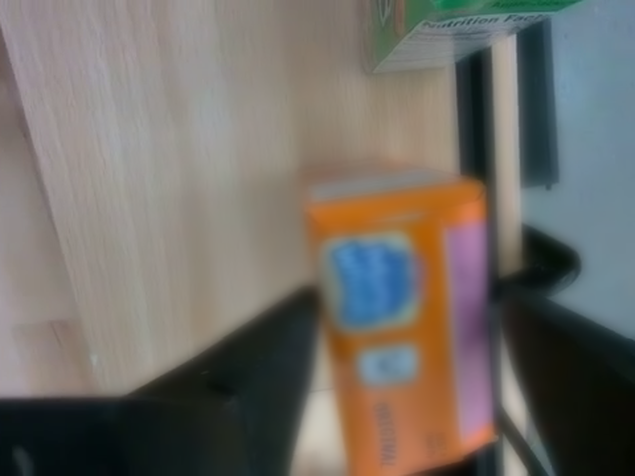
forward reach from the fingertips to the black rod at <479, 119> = 15.5 cm.
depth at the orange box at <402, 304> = 10.1 cm.
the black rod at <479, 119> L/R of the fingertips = Right.
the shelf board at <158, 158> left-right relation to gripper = Left.
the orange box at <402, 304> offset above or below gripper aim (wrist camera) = 0.5 cm up.
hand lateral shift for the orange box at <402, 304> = 0.5 cm left.
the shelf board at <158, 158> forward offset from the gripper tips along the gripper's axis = 10.2 cm.
